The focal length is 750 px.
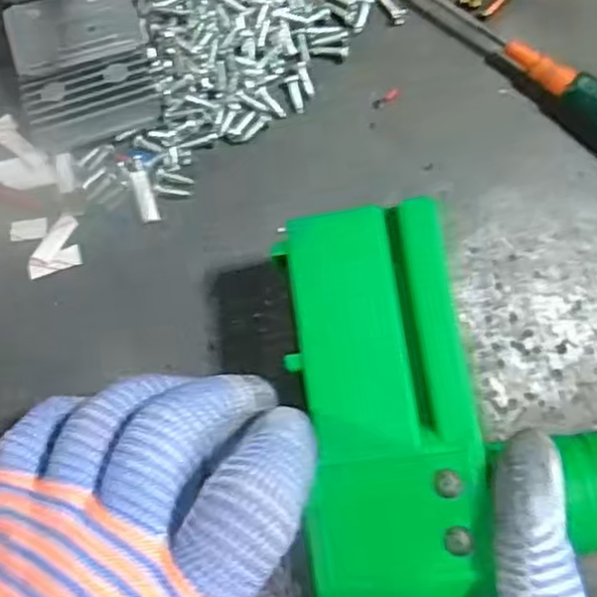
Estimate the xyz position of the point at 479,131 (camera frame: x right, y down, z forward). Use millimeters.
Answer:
(65, -61, 284)

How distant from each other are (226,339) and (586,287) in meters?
0.13

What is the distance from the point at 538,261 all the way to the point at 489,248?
1.8 centimetres

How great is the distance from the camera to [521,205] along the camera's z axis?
0.28 meters

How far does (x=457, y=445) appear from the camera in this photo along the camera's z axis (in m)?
0.21

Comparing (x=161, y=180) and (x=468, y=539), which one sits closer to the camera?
(x=468, y=539)

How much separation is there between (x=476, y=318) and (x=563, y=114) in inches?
3.22

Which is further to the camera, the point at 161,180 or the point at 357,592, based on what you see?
the point at 161,180

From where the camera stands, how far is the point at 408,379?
21.3 cm

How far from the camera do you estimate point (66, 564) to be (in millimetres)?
178

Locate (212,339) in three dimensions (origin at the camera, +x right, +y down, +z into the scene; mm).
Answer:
(-30, 14, 257)

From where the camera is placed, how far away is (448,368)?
0.21m

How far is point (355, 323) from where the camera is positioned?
0.710ft

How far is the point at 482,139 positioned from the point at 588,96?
37mm

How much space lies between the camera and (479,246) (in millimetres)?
276

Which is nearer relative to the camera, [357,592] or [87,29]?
[357,592]

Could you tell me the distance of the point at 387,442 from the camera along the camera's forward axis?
0.21m

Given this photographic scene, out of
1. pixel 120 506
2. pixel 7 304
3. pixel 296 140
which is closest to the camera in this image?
pixel 120 506

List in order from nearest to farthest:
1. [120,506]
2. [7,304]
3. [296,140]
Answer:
[120,506]
[7,304]
[296,140]

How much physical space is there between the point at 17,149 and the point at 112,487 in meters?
0.14

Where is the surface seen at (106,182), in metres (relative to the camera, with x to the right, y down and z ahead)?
(-0.068, -0.042, 0.259)

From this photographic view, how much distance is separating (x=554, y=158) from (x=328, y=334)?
123 mm

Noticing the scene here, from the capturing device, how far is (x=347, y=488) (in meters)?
0.20
